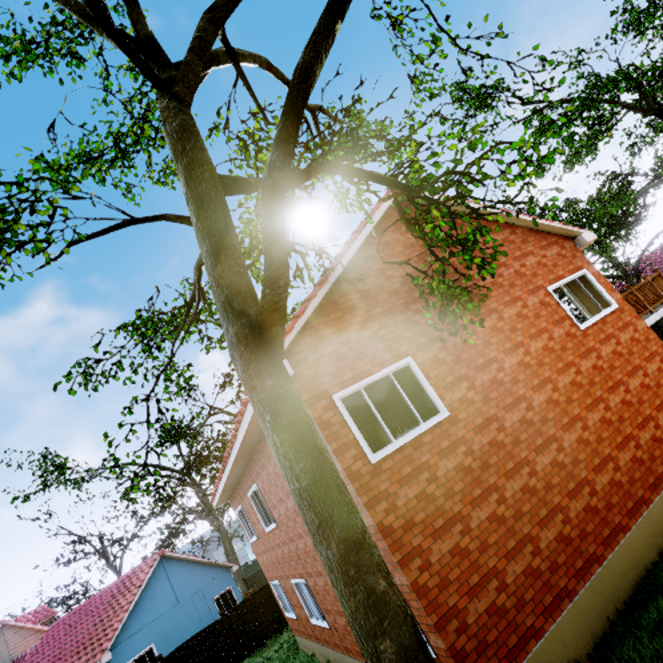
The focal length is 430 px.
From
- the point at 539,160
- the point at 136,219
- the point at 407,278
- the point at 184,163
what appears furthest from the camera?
the point at 407,278

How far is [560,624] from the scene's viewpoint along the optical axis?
693cm

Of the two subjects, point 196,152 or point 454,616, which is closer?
point 196,152

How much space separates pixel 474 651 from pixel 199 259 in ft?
30.5

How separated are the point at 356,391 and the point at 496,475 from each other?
309 cm

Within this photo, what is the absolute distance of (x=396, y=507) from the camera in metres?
7.13

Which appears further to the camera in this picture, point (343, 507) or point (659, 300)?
point (659, 300)

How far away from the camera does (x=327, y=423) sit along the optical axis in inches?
296

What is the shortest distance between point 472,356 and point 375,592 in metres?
6.07

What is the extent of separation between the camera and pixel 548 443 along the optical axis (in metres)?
8.69

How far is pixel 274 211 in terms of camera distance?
16.4 feet

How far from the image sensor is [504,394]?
8992 millimetres

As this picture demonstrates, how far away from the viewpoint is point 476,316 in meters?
9.26

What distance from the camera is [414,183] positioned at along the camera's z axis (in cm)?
749

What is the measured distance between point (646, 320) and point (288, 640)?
19073mm

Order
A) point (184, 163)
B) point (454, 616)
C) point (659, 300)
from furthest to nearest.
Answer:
point (659, 300)
point (454, 616)
point (184, 163)

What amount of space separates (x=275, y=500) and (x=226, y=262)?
8613 millimetres

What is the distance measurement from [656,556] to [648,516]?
0.74 m

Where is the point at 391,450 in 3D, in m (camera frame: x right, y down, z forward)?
(1.08, 2.12, 7.59)

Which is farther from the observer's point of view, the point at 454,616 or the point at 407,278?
the point at 407,278

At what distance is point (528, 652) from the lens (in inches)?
259

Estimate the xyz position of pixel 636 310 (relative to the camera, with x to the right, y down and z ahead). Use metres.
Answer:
(8.92, -0.63, 12.18)

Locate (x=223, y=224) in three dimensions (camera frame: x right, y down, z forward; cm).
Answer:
(-131, -130, 526)
